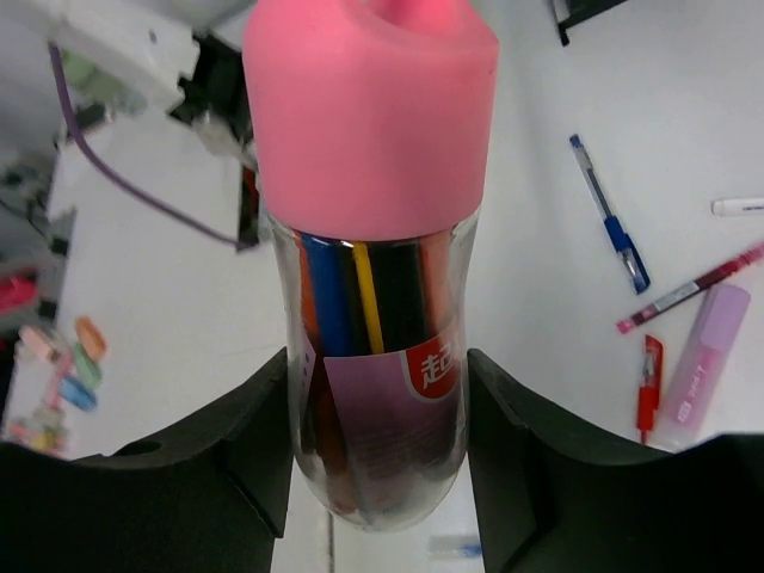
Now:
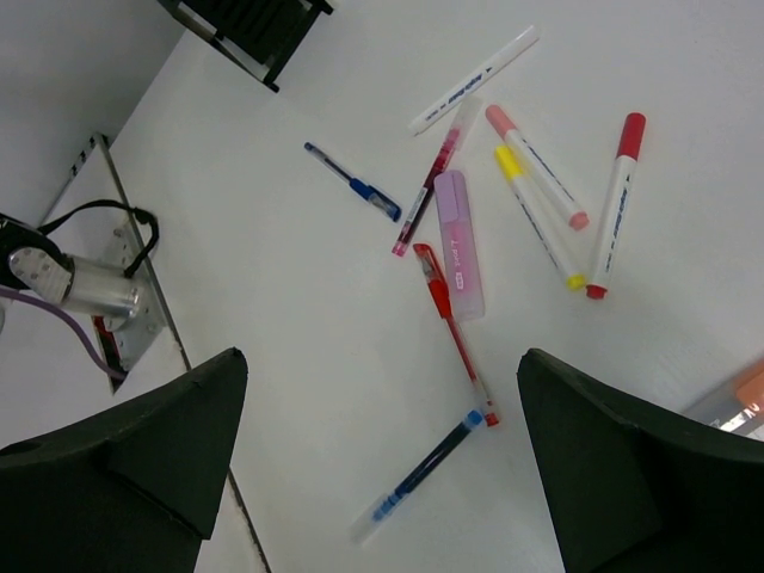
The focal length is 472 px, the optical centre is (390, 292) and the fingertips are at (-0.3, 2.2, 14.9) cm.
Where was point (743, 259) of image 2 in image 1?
out of view
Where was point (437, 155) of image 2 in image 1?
[732, 259]
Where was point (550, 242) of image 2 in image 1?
out of view
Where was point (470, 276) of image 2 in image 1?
[697, 413]
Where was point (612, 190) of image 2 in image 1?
out of view
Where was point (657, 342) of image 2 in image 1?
out of view
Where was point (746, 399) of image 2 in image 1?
out of view
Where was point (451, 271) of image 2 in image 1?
[678, 395]
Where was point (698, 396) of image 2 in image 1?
out of view
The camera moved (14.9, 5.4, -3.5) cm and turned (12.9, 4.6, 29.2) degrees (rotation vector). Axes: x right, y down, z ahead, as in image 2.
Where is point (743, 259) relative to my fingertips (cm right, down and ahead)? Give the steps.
Same point in image 1: out of view, so can't triangulate
Depth ≈ 25.9 cm
Right of the camera ≈ 19.7 cm
Down from the camera ≈ -1.8 cm
From the fingertips = (right, down, depth) - fingertips = (19.7, -1.8, 25.9) - (-0.3, 2.2, 14.9) = (20.0, -4.0, 11.0) cm
Between the fingers? no
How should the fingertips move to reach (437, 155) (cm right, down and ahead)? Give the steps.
Same point in image 1: (732, 259)
Lens distortion: small
Without the rotation = (732, 259) rotated by (-12.9, -4.6, -29.2) degrees = (641, 218)
Shift in x = 641 - 437 = 204 px
Pixels from centre = 641 - 390 = 251 px
Depth = (focal length · move right - pixels from centre · move ahead) / shift = (472 · 14.9 - 251 · (-3.5)) / 204 = (7032.8 - (-878.5)) / 204 = 7911.3 / 204 = 38.8 cm
Right of the camera = (x - centre x) · depth / focal length = (437 - 390) · 38.8 / 472 = 3.9 cm
Down from the camera = (y - centre y) · depth / focal length = (155 - 292) · 38.8 / 472 = -11.3 cm
From the fingertips = (right, down, depth) - fingertips = (3.9, -11.3, 38.8) - (-0.3, 2.2, 14.9) = (4.2, -13.5, 23.9) cm
Between the fingers? no
